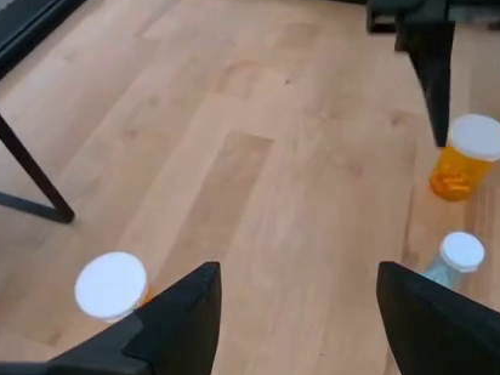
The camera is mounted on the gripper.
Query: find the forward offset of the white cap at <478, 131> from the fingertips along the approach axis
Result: About 8.6 inches.
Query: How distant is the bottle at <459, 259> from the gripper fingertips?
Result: Around 7.4 inches, I'd say.
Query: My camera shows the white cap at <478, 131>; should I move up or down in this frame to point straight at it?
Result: The answer is up.
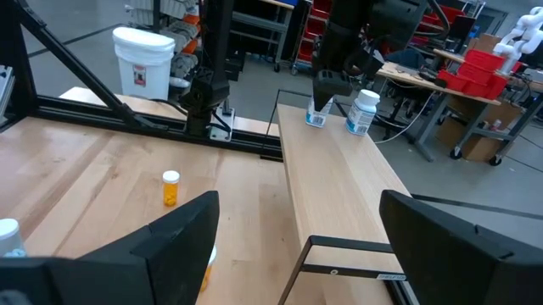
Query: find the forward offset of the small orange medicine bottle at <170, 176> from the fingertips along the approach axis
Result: About 12.3 inches.
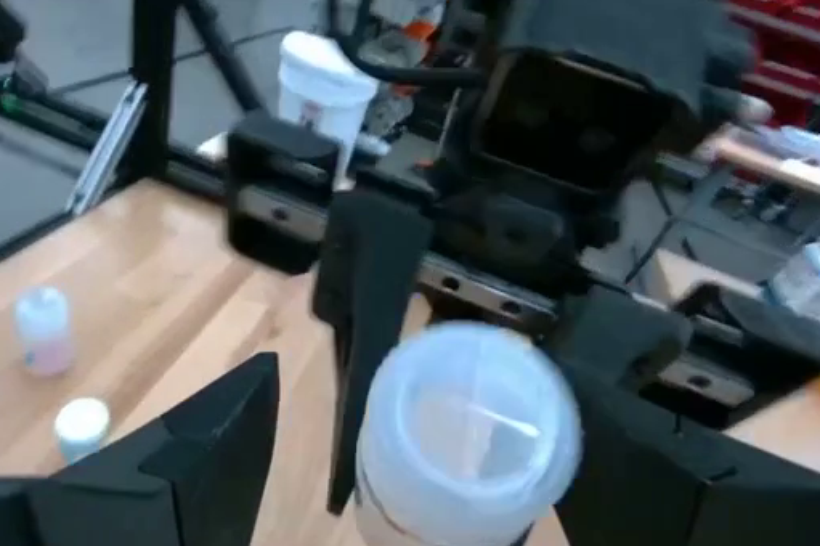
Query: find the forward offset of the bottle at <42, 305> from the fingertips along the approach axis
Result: About 8.6 inches.
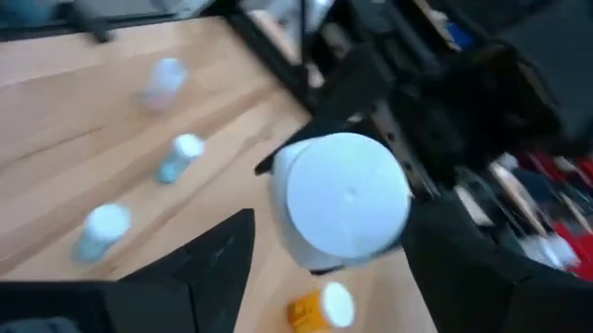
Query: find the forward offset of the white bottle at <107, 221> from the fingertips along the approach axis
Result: About 3.4 inches.
